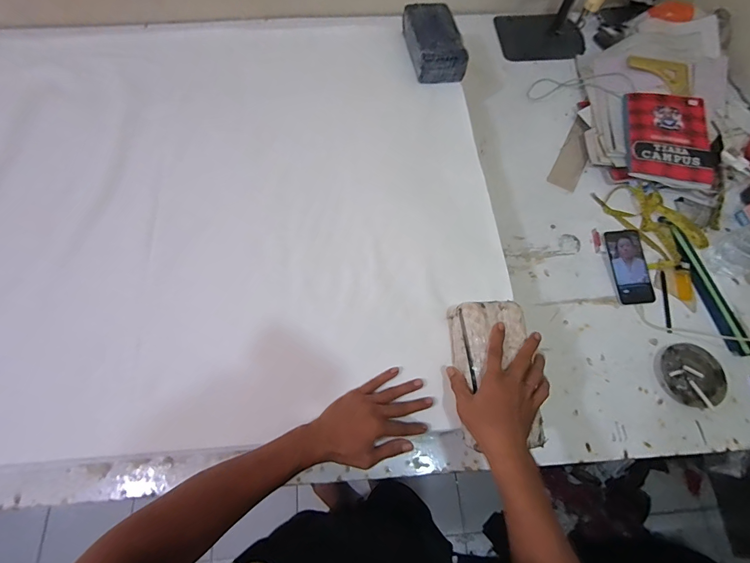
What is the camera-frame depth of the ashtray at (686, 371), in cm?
66.8
